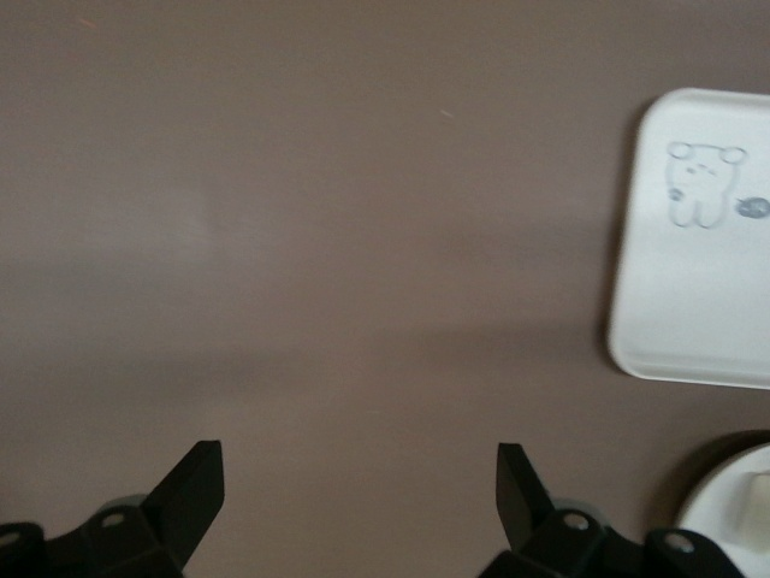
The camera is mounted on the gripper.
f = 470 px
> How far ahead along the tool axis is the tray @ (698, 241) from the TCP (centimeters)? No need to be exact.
approx. 20 cm
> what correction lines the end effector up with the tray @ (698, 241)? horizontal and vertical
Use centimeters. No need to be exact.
25 cm right and 9 cm up
